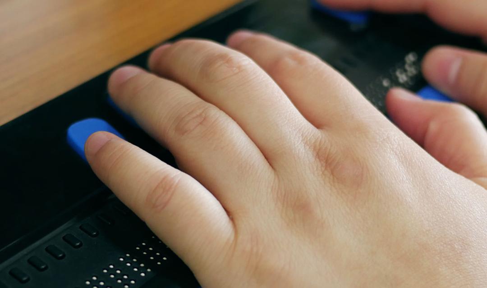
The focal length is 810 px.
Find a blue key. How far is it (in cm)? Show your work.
Location: (85, 132)
Opposite edges: (67, 142), (108, 123)
Size in the image = √((108 − 67)² + (142 − 123)²) = 45 px
Real size ≈ 1.6 cm
Depth = focal length × real size / size in the image = 810 × 1.6 / 45 = 28.8 cm
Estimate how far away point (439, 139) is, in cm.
31.2
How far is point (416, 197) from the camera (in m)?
0.274
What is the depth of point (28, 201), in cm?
27.1
